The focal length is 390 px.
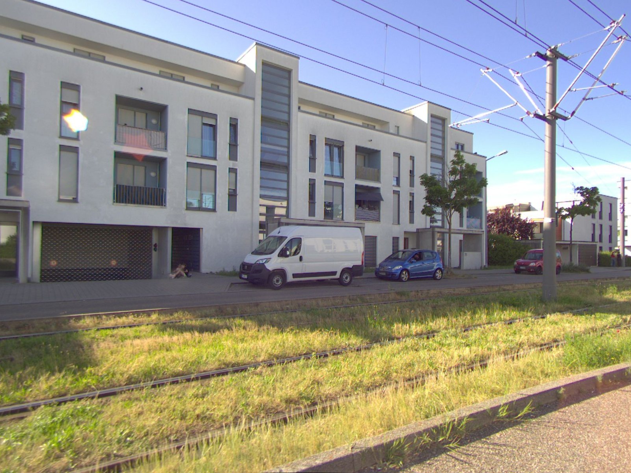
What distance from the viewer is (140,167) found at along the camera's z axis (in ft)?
68.1

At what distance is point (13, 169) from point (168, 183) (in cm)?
651

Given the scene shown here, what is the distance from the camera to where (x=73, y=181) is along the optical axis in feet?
58.4

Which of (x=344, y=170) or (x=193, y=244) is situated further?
(x=344, y=170)

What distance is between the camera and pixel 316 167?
25757 millimetres

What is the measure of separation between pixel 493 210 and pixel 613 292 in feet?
130

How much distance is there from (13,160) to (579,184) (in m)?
36.2

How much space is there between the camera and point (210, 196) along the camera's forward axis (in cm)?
2172

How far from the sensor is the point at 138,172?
20.7m

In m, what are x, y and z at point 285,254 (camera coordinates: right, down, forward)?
(-1.19, 0.67, 15.17)

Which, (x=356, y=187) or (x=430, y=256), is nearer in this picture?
(x=430, y=256)

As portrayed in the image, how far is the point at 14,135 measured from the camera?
16436 millimetres

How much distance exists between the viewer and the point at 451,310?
8.67 meters

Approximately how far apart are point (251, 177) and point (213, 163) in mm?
2372

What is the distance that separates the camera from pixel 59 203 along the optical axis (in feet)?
56.8

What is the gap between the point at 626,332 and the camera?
6356 mm

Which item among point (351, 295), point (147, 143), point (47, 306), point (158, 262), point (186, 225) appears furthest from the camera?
point (186, 225)

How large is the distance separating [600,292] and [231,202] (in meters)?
17.3

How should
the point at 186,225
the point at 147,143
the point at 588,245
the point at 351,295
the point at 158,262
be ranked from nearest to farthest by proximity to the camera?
1. the point at 351,295
2. the point at 147,143
3. the point at 158,262
4. the point at 186,225
5. the point at 588,245

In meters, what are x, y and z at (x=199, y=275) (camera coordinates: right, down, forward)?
(-5.07, 1.64, 16.78)

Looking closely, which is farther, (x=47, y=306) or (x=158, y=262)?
(x=158, y=262)

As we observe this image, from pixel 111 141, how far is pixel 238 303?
13.7 metres

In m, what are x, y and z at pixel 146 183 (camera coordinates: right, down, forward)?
(-8.65, -2.58, 19.58)
